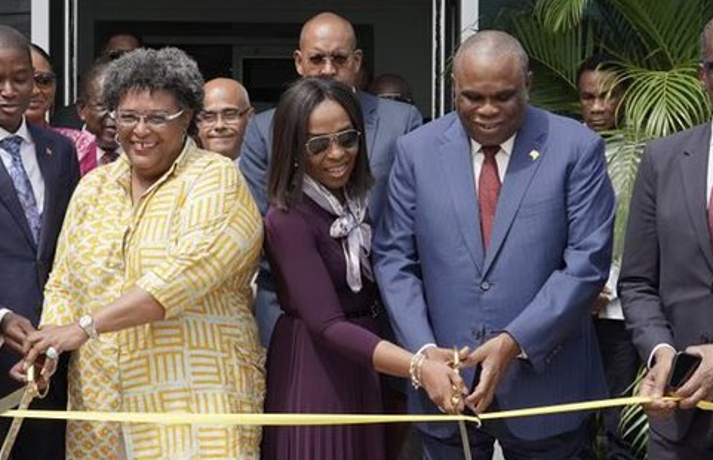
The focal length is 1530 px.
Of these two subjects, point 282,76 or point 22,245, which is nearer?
point 22,245

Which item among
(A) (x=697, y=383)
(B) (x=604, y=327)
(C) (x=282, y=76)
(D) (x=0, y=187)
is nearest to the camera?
(A) (x=697, y=383)

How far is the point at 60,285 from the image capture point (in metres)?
4.78

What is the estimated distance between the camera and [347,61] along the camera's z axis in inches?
226

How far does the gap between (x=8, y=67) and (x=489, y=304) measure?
1791mm

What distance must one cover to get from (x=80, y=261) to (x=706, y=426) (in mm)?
1941

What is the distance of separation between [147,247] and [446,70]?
409 centimetres

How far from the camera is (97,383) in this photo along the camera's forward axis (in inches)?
186

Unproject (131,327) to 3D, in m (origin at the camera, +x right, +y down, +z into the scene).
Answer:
(-0.67, 0.29, 4.53)

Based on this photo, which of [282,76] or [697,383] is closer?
[697,383]

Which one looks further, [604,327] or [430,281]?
[604,327]

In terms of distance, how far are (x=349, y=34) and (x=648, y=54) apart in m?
2.64

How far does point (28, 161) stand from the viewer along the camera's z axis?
17.1 ft

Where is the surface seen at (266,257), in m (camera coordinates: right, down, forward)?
(-0.29, 0.09, 4.94)

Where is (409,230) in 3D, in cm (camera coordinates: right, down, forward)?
(17, 0, 486)

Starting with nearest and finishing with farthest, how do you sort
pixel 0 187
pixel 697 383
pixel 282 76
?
pixel 697 383
pixel 0 187
pixel 282 76

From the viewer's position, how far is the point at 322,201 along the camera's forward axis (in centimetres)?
488

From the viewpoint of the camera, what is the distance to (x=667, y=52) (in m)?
7.71

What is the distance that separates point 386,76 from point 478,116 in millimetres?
3033

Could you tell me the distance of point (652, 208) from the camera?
4638mm

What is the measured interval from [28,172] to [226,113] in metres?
0.78

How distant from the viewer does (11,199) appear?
507 cm

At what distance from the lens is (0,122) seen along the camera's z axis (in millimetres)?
5148
